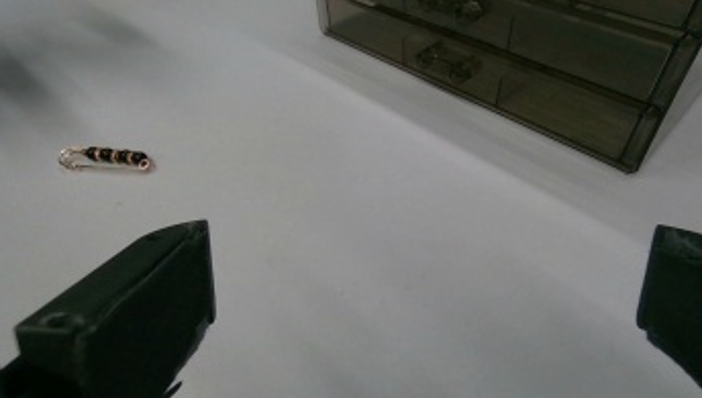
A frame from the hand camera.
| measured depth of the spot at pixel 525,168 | 9 inches. |
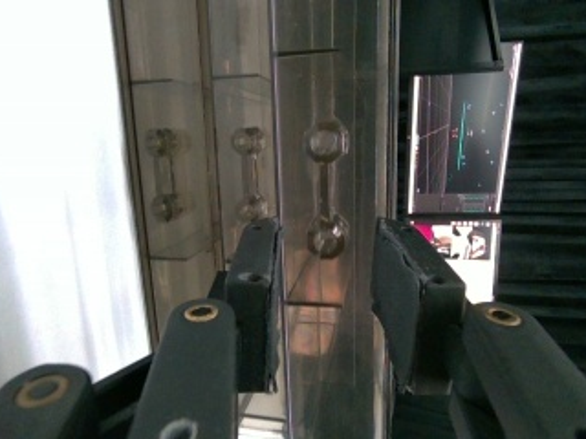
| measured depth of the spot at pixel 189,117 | 6 inches. |
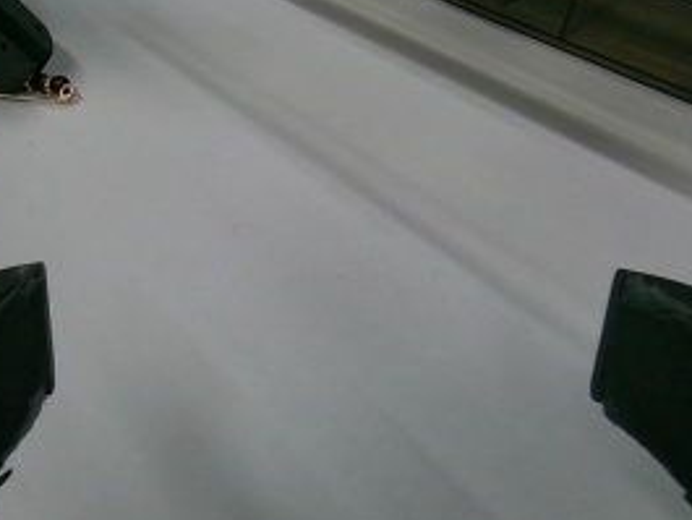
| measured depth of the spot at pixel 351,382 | 6 inches. |
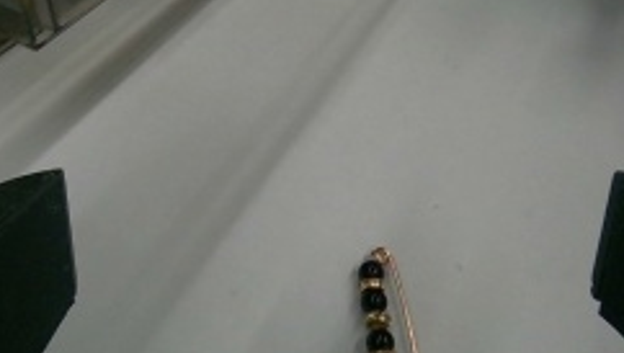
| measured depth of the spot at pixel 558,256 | 7 inches. |
